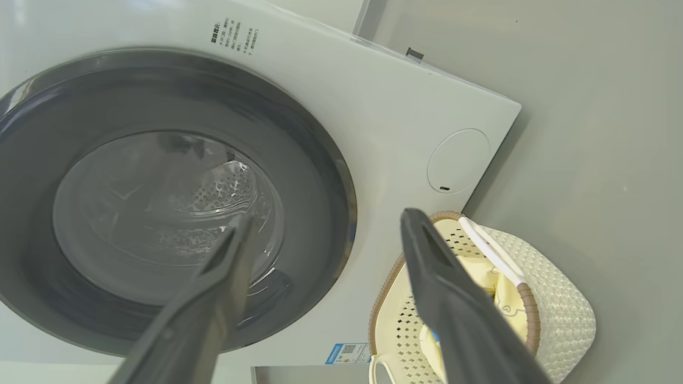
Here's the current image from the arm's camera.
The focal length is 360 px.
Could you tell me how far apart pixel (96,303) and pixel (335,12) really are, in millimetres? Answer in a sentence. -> The straight-line distance between pixel (96,303) and pixel (335,12) is 866 mm.
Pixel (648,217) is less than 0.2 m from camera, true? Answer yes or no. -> no
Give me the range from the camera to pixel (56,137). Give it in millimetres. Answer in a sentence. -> Measured from the camera, pixel (56,137) is 359 mm away.
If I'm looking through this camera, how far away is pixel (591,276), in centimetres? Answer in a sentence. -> The camera sees pixel (591,276) at a depth of 44.5 cm.
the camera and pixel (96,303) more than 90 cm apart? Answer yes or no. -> no
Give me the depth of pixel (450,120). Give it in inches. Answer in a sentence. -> The distance between the lens and pixel (450,120) is 20.1 in.
